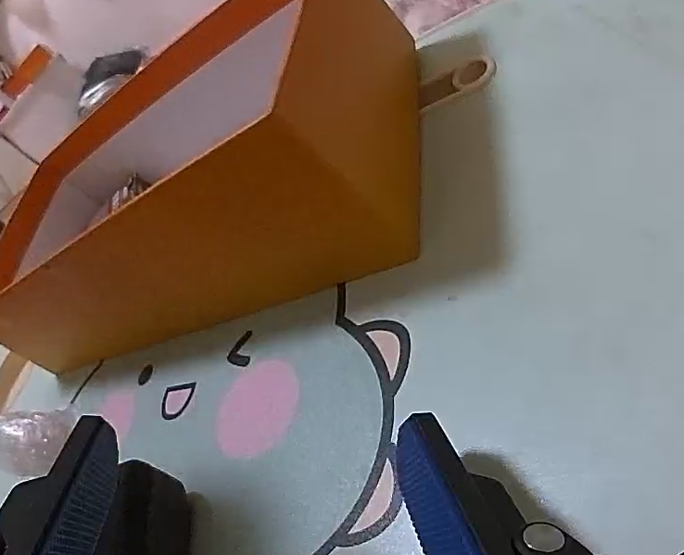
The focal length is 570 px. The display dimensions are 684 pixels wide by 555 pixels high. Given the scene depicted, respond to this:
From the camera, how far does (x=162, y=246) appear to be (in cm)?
18.0

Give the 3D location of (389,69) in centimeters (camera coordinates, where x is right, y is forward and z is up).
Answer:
(2.0, 20.9, 7.9)

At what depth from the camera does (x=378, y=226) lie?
0.167m

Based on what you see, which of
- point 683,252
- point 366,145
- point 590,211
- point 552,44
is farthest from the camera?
point 552,44

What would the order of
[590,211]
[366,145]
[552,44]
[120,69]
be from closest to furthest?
1. [590,211]
2. [366,145]
3. [552,44]
4. [120,69]

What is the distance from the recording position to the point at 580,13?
19.0 centimetres

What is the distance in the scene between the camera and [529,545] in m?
0.077

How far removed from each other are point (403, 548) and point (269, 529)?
4.5 centimetres

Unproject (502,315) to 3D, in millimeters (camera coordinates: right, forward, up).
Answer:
(43, 146, -10)

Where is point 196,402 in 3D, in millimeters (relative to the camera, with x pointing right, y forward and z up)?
(-54, 207, -47)

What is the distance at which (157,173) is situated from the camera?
0.327 metres

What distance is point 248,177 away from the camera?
0.152m

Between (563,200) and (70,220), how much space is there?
303mm

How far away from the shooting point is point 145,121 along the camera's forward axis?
11.60 inches

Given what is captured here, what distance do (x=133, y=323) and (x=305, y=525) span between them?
121 millimetres

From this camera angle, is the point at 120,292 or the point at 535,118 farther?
the point at 120,292

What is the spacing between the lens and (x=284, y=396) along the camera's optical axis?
0.592ft

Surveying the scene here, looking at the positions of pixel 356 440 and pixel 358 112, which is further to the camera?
pixel 358 112

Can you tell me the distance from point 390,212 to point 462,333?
0.142 ft

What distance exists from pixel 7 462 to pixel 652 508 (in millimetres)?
265

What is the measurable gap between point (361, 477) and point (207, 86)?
0.211 meters

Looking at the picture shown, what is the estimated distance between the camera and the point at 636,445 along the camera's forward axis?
10.5cm

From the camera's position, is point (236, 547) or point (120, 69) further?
point (120, 69)
